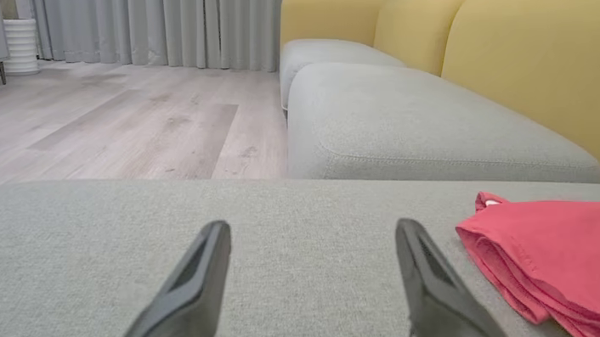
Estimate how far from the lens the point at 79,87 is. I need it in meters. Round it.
Approx. 2.67 meters.
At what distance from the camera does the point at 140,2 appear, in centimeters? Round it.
Approx. 352 centimeters.
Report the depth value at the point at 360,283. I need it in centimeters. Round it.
Approx. 28 centimeters.
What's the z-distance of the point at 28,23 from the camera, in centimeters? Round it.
Approx. 286 centimeters.
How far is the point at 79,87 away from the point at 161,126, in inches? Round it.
Approx. 43 inches.
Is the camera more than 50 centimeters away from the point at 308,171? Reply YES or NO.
YES.
